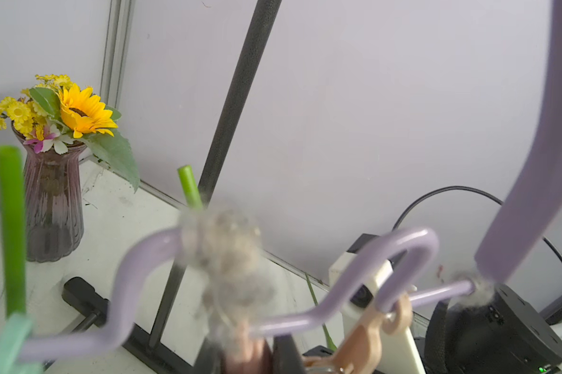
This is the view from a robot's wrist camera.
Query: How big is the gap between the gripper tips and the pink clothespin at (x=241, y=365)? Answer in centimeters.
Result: Distance is 1.3 cm.
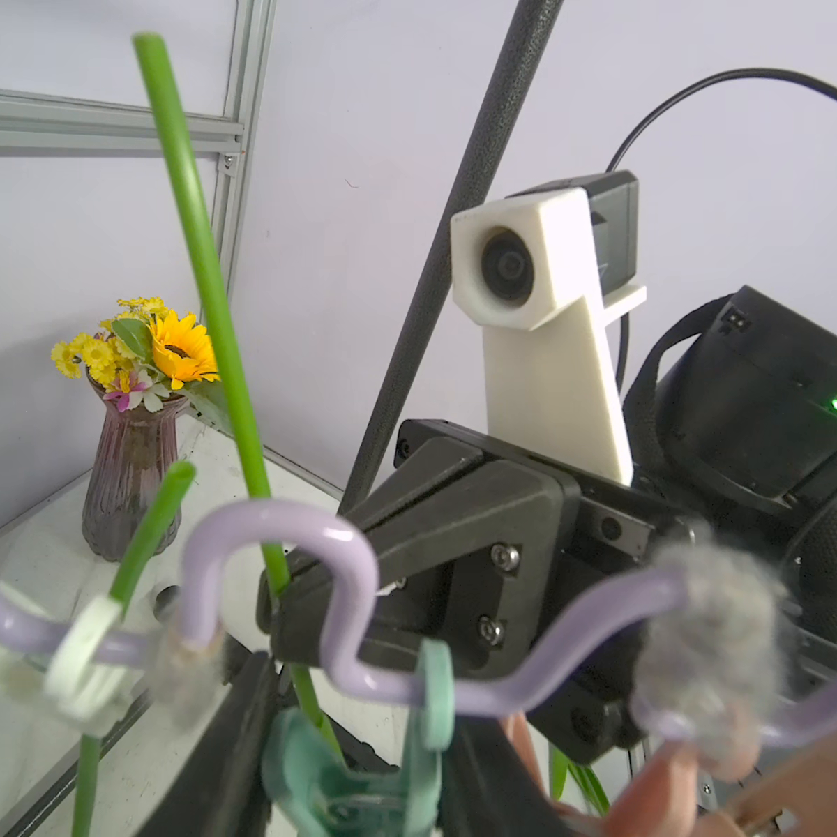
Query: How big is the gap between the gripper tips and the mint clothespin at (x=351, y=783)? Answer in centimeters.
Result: Distance is 1.7 cm.
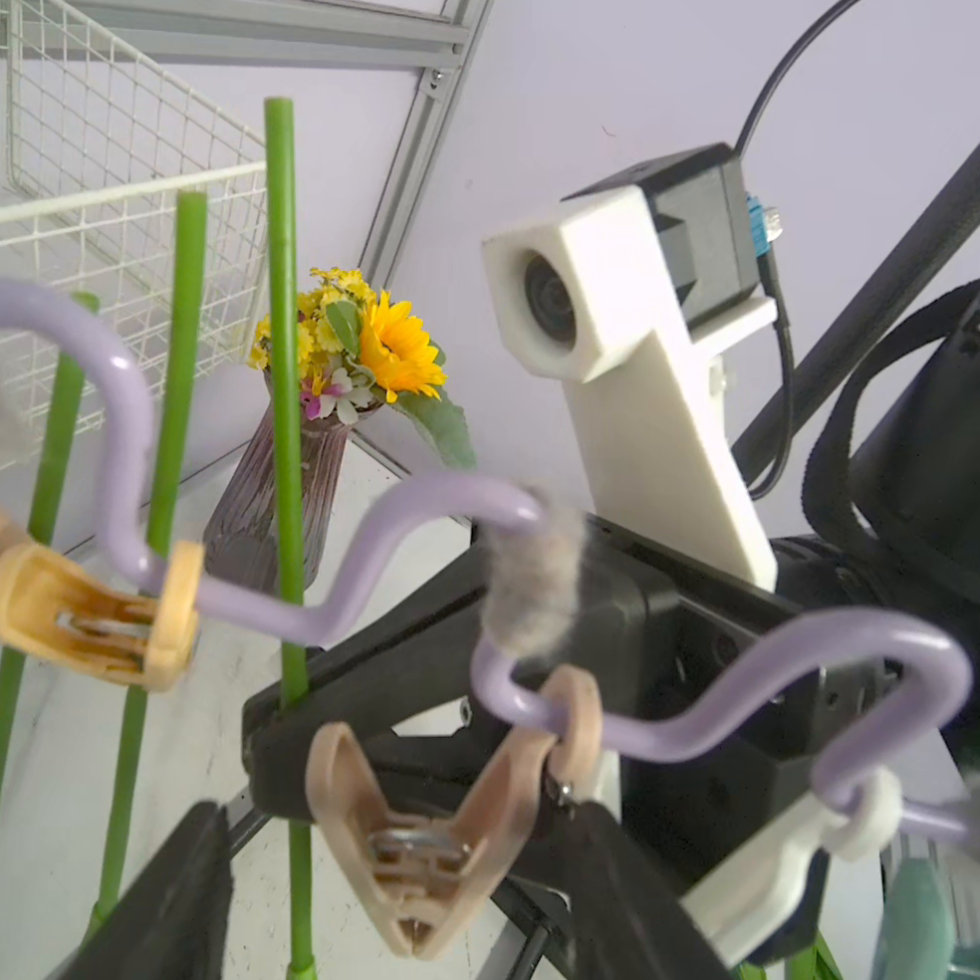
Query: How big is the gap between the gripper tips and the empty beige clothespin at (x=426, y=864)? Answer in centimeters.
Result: Distance is 2.2 cm.
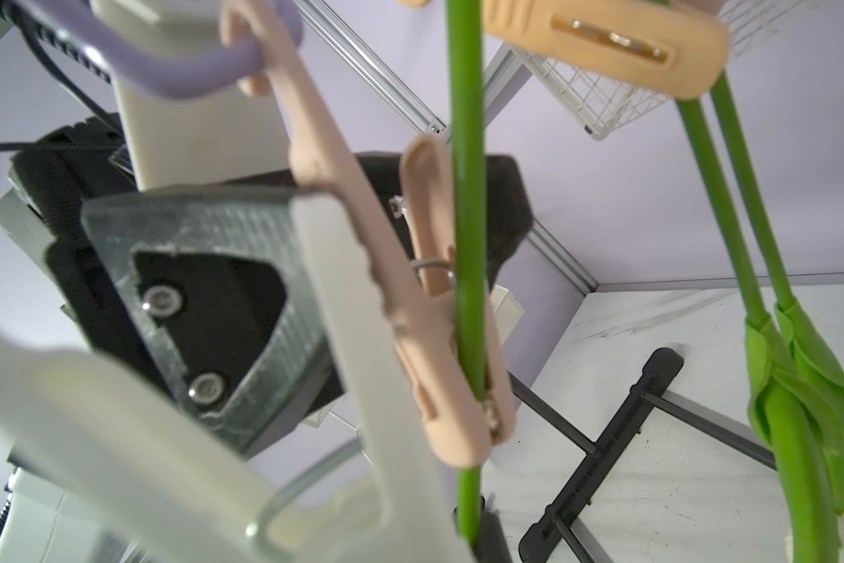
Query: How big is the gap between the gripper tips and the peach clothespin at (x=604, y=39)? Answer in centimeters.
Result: Distance is 11.1 cm.
